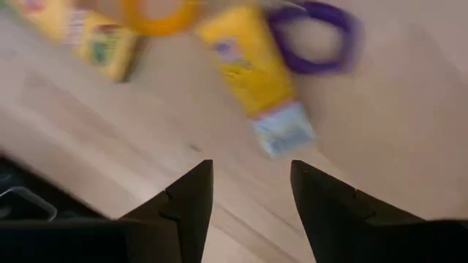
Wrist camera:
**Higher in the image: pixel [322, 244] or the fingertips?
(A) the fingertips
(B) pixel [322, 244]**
A

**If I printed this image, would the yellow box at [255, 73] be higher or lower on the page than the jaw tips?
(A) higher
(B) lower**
A

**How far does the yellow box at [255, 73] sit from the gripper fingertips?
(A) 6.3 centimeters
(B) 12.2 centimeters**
A

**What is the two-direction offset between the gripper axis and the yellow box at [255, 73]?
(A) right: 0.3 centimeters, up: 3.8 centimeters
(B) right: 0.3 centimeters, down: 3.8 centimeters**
A

